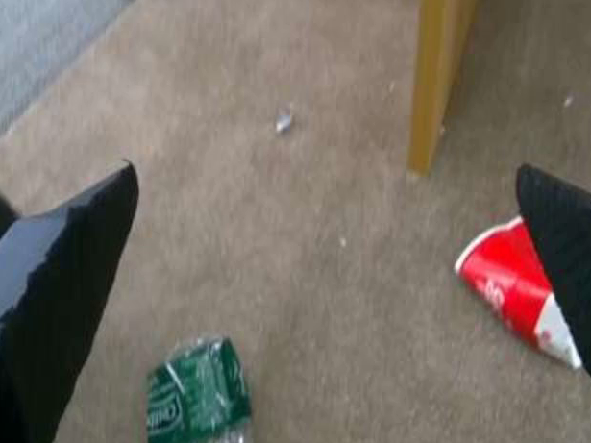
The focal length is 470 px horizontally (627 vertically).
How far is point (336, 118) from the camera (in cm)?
59.4
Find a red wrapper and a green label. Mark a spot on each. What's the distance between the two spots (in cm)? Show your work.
Red wrapper: at (500, 262), depth: about 40.7 cm
Green label: at (199, 397), depth: about 37.5 cm
Difference across the image: about 27.0 cm
Depth difference = 40.7 - 37.5 = 3.2 cm
Total distance = sqrt(difference across the image^2 + depth difference^2) = sqrt(27.0^2 + 3.2^2) = 27.2 cm
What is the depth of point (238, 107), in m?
0.630
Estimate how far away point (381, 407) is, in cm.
38.3
